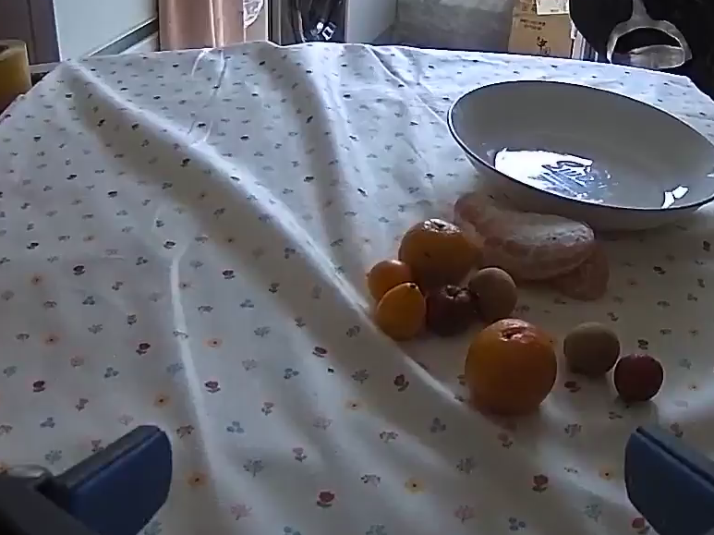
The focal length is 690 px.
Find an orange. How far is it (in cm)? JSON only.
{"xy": [514, 358], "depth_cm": 29.8}
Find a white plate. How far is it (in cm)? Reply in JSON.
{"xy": [601, 158], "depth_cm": 51.7}
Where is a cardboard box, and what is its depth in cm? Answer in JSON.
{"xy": [539, 4], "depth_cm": 251.2}
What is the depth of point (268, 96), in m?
0.583
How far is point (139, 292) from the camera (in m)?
0.356
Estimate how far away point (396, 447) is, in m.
0.288
